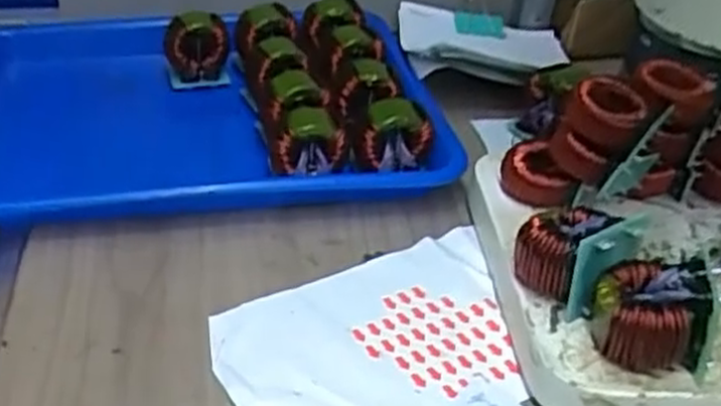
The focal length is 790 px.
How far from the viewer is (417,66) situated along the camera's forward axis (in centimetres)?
61.0

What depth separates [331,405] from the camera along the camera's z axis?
15.01 inches

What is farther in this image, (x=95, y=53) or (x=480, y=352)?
(x=95, y=53)

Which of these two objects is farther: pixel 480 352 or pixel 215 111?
pixel 215 111

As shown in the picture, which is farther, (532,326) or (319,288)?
(319,288)

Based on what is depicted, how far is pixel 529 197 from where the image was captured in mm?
486

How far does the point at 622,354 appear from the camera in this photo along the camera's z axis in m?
0.383

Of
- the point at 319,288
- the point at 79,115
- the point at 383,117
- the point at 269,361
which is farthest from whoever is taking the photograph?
the point at 79,115

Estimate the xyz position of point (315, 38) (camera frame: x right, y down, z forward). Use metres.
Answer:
(-0.039, -0.126, 0.636)

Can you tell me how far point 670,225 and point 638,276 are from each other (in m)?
0.102

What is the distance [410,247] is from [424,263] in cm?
1.4

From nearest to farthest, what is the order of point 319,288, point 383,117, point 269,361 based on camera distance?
point 269,361
point 319,288
point 383,117

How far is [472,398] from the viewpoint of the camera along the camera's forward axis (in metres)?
0.397

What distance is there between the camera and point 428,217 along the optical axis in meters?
0.505

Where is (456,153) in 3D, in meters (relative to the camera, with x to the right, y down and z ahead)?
(0.056, -0.029, 0.526)

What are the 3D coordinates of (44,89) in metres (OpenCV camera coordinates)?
(-0.248, -0.091, 0.596)

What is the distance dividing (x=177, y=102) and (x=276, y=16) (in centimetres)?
9.8

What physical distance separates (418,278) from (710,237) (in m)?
0.157

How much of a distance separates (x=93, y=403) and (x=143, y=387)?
0.026m

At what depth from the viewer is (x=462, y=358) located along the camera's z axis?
1.379 ft

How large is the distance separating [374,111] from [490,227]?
100 millimetres

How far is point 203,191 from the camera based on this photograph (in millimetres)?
464

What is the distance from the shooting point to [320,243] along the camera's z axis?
18.95 inches
